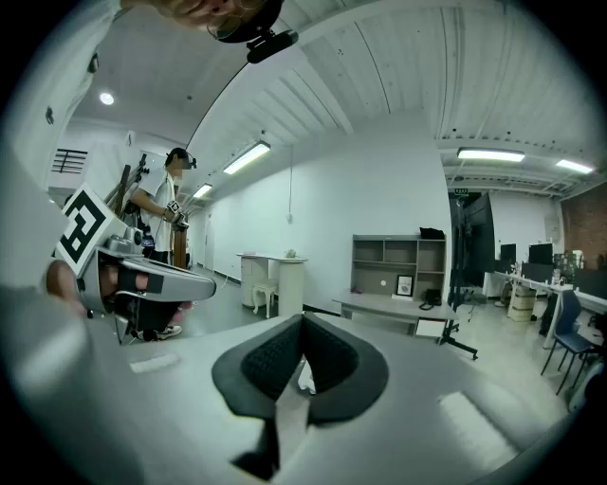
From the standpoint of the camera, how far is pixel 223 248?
3410mm

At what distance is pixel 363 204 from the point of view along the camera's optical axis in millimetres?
1497

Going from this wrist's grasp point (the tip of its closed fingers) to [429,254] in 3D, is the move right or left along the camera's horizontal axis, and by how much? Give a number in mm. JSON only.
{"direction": "right", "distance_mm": 1198}

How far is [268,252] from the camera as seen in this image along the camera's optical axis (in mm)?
2359

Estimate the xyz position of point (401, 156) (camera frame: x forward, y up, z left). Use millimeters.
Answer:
(1243, 945, -1078)

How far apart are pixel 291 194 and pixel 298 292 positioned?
1422mm

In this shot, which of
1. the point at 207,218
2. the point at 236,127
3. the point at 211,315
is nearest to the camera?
the point at 211,315

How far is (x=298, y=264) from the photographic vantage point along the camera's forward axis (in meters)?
1.538

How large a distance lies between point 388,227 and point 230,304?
7.479 feet

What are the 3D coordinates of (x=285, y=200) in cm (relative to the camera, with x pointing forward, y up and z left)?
(220.3, 67.7, 28.3)

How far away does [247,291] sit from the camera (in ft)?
6.096

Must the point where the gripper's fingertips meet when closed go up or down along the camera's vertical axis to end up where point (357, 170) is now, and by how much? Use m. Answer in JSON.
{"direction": "up", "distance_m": 0.927}

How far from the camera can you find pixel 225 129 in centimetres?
173.1

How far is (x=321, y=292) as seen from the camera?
175.6 centimetres

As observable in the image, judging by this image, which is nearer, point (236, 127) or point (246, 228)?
point (236, 127)

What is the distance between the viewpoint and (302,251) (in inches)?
77.38

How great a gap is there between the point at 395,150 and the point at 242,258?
235.9 centimetres

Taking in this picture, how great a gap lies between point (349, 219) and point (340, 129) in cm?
134.0

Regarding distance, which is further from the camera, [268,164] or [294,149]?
[268,164]

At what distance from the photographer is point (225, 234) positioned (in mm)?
3395

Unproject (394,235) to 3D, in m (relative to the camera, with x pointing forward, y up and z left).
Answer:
(1.305, 0.078, -0.920)

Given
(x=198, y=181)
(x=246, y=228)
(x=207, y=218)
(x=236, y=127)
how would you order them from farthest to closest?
(x=207, y=218) > (x=198, y=181) > (x=246, y=228) > (x=236, y=127)

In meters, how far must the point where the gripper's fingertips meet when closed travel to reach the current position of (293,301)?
1.540

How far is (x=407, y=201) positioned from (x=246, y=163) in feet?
7.737

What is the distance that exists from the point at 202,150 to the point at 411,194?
11.041ft

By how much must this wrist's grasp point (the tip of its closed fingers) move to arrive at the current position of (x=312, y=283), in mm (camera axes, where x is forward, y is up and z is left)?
(1735, -483, -133)
